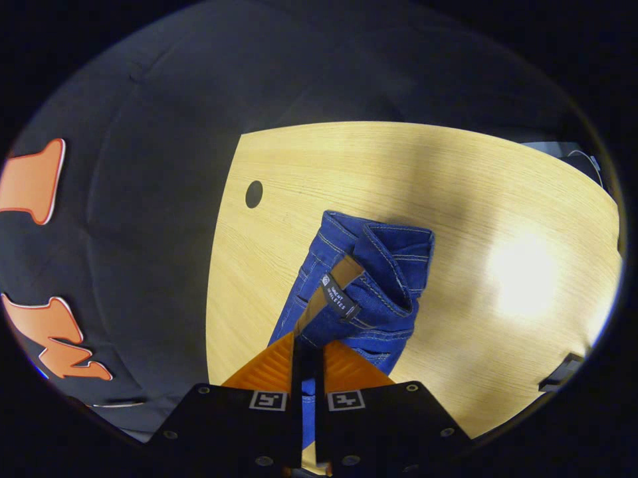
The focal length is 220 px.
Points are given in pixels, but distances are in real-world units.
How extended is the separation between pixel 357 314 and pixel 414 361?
0.138 metres

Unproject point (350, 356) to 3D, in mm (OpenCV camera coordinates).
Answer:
(19, 75, 102)

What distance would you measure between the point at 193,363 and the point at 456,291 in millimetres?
775

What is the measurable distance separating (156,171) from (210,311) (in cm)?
42.2

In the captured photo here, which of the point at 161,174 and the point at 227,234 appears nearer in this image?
the point at 161,174

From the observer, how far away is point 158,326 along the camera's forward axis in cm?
36.5

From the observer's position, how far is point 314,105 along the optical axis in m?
0.422

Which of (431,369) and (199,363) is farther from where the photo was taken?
(199,363)

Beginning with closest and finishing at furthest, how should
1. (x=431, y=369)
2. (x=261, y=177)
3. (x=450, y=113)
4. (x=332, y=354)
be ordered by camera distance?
(x=332, y=354)
(x=431, y=369)
(x=261, y=177)
(x=450, y=113)

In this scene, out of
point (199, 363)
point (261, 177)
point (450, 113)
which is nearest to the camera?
point (261, 177)

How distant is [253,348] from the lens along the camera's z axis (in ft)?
1.164

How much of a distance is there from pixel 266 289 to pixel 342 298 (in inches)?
9.56

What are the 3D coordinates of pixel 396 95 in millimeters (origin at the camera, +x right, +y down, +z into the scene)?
(223, -449, 425)

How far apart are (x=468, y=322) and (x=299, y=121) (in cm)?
53.9

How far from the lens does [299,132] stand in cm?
29.5

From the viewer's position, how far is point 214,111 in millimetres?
311

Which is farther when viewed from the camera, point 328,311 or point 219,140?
point 219,140

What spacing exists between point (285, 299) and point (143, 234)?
11.72 inches

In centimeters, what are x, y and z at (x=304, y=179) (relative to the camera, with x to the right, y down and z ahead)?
(-2.0, -9.4, 28.2)

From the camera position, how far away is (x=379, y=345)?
131 millimetres

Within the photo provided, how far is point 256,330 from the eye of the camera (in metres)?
0.346

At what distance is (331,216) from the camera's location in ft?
0.798

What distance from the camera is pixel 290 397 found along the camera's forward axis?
0.206 feet
